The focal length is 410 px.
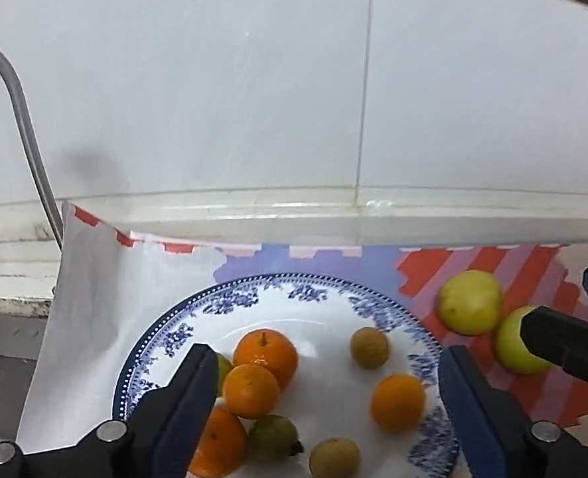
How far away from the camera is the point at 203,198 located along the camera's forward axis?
1.143 ft

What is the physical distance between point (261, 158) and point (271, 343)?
0.156 meters

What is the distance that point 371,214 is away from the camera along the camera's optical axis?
34.6 cm

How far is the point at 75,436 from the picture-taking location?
0.744 feet

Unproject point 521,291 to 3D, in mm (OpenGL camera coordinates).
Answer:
(201, -46, -318)

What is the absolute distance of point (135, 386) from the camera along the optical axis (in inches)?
9.43

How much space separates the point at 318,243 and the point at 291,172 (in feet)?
0.217

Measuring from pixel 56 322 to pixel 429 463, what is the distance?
0.814ft

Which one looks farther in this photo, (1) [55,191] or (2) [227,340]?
(1) [55,191]

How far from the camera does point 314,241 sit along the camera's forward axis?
35.5 centimetres

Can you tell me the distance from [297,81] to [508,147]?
19.2cm

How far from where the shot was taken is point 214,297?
0.308 m

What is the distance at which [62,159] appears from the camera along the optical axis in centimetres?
32.2

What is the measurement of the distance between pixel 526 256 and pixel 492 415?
0.322 meters

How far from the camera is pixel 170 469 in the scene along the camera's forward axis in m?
0.077

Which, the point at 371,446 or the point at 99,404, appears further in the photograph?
the point at 99,404

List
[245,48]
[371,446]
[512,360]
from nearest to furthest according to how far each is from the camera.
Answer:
[371,446]
[512,360]
[245,48]

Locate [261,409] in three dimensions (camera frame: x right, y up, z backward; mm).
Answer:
(-19, -91, -206)

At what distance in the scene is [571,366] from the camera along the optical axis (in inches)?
4.04

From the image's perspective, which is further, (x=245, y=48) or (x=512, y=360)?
(x=245, y=48)

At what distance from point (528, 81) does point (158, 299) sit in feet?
1.154

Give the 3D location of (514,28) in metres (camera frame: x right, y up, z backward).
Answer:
(0.169, 0.167, -0.254)

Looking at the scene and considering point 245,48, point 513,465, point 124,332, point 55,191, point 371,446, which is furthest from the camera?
point 55,191
